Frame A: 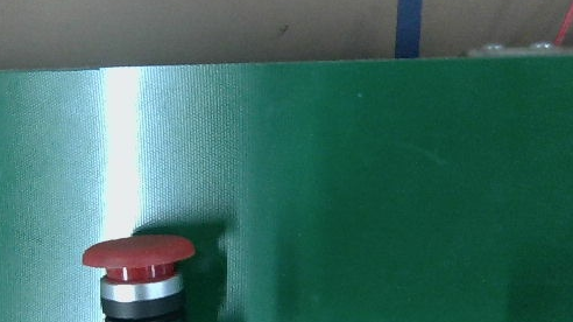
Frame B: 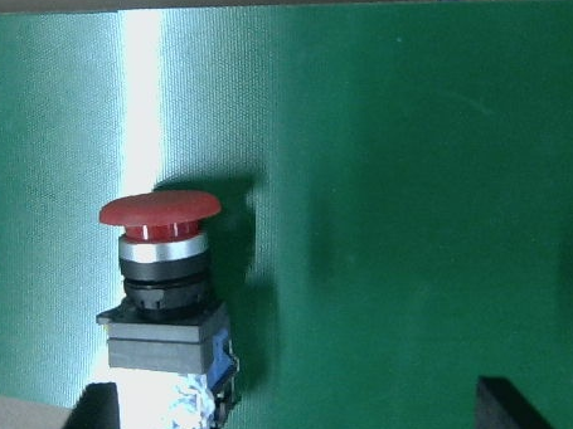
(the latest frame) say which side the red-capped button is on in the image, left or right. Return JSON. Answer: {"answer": "left"}
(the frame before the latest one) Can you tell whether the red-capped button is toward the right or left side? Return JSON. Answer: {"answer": "left"}
